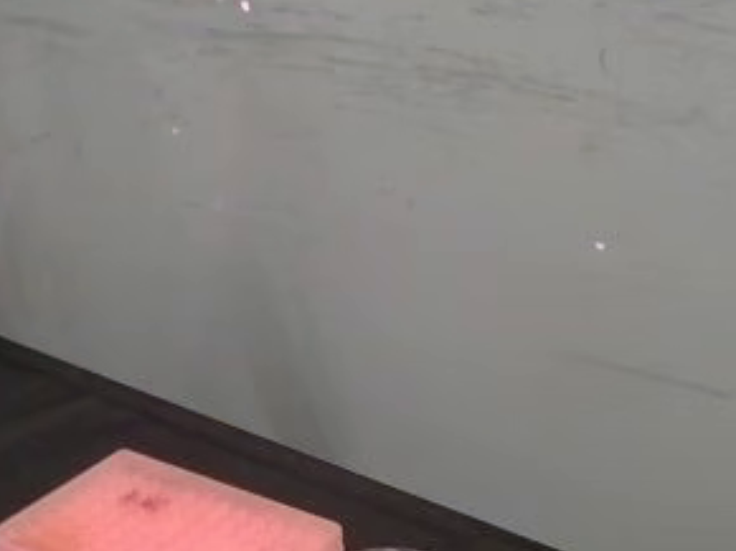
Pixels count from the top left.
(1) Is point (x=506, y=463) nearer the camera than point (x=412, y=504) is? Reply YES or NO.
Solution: NO
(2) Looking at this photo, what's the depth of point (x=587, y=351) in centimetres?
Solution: 75.2 centimetres
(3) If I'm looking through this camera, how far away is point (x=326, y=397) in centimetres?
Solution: 91.5 centimetres
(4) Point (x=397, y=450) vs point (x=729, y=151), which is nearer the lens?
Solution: point (x=729, y=151)
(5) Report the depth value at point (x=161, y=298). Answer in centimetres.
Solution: 100.1 centimetres
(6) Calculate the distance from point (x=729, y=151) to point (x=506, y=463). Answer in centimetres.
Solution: 31.0 centimetres
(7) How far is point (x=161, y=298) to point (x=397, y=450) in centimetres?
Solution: 29.2 centimetres
